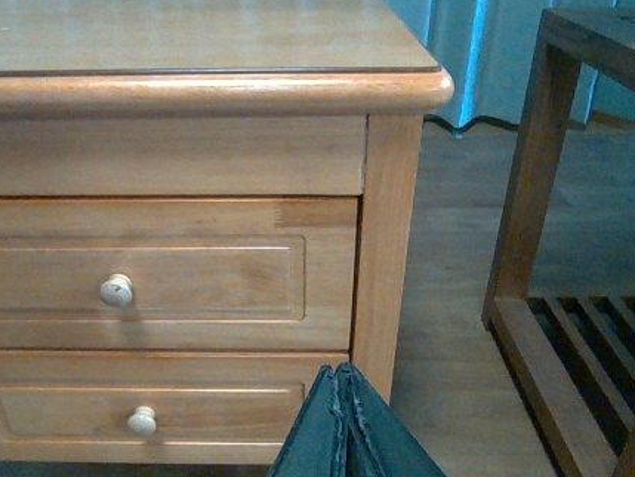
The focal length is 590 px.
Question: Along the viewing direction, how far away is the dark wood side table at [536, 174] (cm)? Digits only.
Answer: 79.4

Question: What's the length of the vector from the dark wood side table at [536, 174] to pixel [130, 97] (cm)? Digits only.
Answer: 58.7

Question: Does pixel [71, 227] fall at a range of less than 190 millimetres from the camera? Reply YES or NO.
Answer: NO

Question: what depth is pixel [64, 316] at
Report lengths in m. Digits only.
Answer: 0.474

